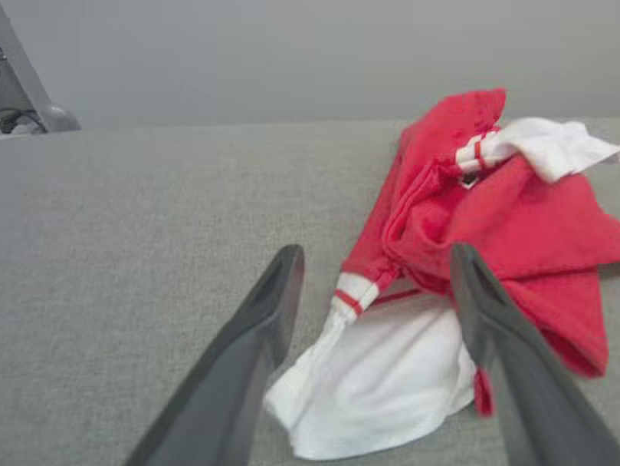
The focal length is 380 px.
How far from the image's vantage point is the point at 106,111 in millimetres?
593

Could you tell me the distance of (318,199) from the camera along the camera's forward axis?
0.869 ft

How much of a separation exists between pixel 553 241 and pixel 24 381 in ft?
0.879

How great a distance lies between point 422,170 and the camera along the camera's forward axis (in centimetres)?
20.7

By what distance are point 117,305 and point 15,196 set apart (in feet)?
0.454

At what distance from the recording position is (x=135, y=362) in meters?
0.190

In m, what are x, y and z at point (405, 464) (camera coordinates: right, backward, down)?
(0.040, -0.154, 0.099)

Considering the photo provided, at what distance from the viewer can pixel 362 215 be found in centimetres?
25.2

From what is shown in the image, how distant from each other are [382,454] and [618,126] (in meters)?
0.419

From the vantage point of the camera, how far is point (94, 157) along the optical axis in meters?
0.313

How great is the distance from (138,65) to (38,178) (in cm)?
31.1

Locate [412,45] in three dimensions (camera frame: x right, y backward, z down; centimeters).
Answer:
(14.1, -50.2, -26.0)

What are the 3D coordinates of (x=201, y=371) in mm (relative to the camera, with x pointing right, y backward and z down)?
(-19, -70, 25)

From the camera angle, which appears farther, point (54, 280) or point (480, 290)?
point (54, 280)

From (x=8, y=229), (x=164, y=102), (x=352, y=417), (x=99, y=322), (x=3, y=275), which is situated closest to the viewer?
(x=352, y=417)

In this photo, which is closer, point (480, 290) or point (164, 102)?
point (480, 290)

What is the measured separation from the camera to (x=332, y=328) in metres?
0.160

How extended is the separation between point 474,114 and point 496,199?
0.457 ft

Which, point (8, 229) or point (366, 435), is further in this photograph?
point (8, 229)

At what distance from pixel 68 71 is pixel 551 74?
69.4 cm

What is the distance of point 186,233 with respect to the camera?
0.246 meters

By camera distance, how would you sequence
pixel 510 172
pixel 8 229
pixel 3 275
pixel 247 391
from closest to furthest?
pixel 247 391, pixel 510 172, pixel 3 275, pixel 8 229

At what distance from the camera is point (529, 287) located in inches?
6.81
